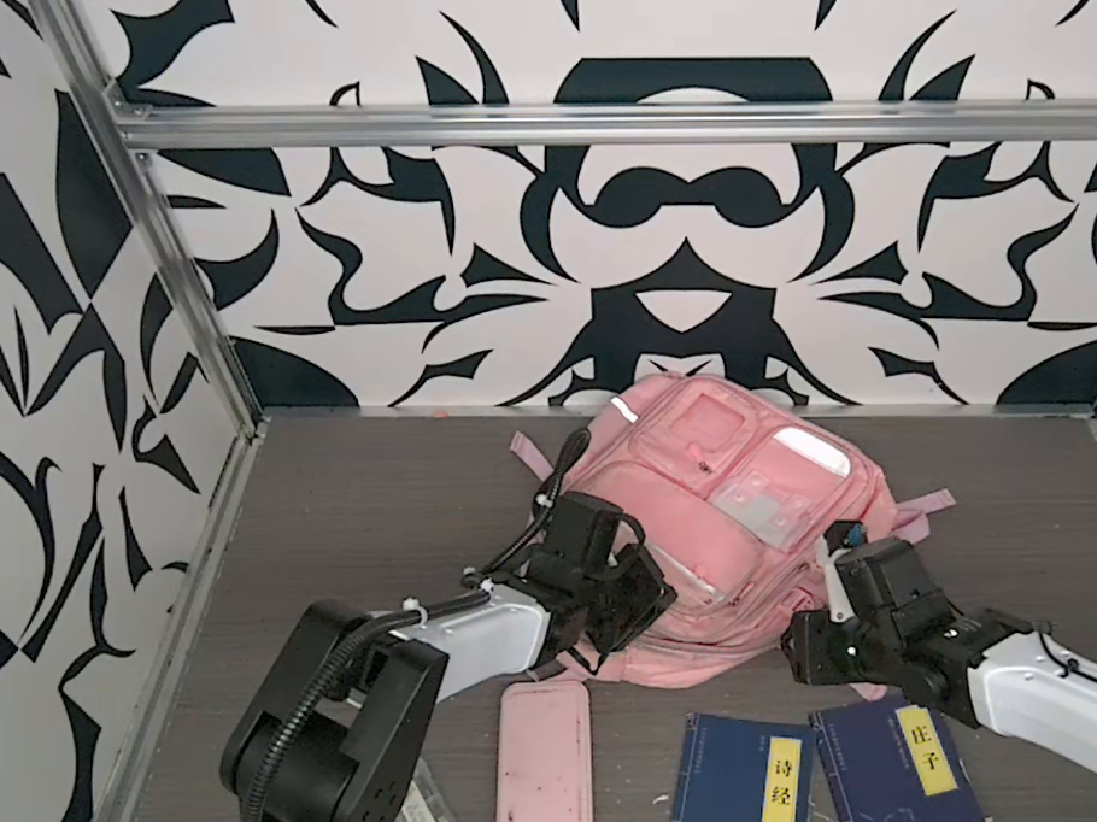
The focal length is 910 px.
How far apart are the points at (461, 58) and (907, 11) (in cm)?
44.2
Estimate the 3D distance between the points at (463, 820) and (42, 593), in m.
0.455
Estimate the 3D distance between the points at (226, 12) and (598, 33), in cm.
35.8
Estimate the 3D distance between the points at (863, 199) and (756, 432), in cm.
30.0
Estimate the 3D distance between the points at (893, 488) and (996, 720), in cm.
50.0
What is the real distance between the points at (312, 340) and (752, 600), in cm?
66.7
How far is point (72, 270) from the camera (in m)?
0.913
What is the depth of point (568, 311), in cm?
115.7
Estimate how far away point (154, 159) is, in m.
0.995
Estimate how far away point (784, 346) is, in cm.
122.7
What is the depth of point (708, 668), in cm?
96.1
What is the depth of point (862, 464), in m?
1.113
